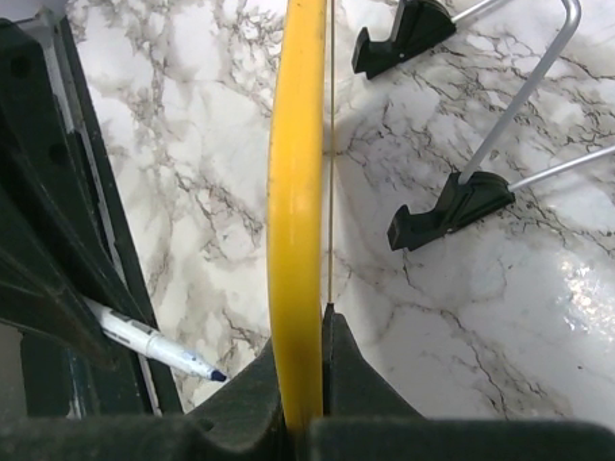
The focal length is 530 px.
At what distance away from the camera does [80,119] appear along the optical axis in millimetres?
610

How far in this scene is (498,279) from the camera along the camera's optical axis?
0.950ft

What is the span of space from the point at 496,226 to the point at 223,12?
1.193 feet

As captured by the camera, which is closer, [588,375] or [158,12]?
[588,375]

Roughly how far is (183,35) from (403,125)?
0.299m

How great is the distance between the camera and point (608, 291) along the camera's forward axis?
257mm

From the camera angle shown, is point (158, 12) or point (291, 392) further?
point (158, 12)

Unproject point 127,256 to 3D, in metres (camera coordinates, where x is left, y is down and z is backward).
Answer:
(0.158, 0.023, -0.478)

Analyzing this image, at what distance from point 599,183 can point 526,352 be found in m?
0.100

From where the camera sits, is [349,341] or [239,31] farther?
[239,31]

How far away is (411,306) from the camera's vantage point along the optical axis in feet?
1.024

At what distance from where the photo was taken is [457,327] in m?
0.292

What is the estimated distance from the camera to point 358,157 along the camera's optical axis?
37.5 centimetres

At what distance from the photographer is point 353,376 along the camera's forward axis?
0.095 meters

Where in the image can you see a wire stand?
(552, 77)

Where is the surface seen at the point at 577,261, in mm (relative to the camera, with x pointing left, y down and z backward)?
(-142, 16, -270)

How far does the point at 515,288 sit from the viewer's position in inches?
11.12

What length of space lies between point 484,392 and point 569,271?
7.8 centimetres
